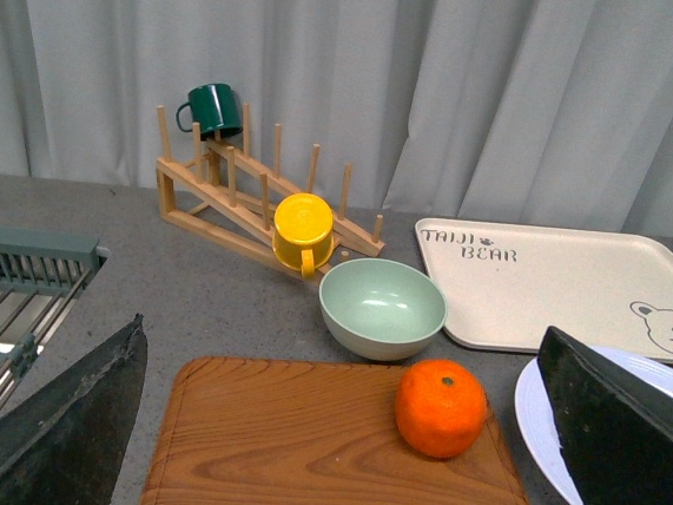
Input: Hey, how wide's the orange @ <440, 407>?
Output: 7.1 centimeters
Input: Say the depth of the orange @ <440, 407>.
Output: 36.6 centimeters
